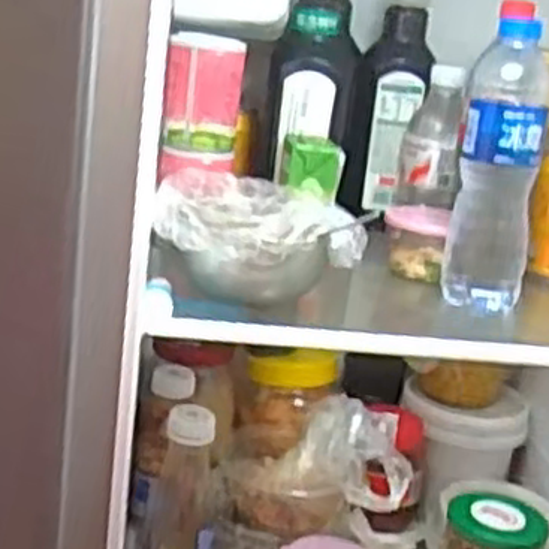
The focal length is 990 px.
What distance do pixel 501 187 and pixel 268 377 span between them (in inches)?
13.50

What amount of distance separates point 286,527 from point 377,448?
0.12 meters

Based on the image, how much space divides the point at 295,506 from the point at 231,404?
15.4 centimetres

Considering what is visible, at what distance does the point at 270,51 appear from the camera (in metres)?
0.92

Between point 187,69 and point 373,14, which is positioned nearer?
point 187,69

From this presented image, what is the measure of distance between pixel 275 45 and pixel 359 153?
144mm

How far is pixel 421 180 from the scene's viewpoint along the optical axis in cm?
93.4

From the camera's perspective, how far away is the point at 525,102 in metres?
0.77

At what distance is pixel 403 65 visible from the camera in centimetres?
95.3

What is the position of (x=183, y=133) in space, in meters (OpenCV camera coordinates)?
(-0.077, -0.118, 0.831)

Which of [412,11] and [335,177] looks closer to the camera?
[335,177]

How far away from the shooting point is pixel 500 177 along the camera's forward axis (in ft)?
2.56

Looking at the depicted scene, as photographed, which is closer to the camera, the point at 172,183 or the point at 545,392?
the point at 172,183

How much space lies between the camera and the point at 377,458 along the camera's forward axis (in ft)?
2.85

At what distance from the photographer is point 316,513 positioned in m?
0.91

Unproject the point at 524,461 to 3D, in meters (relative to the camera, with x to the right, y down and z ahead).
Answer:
(0.258, 0.194, 1.048)

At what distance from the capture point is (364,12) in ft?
3.32

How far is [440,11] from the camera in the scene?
41.57 inches

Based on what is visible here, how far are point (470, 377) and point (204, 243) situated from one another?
42.3 centimetres

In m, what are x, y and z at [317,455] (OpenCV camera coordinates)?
(0.037, 0.157, 0.866)

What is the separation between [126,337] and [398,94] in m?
0.52
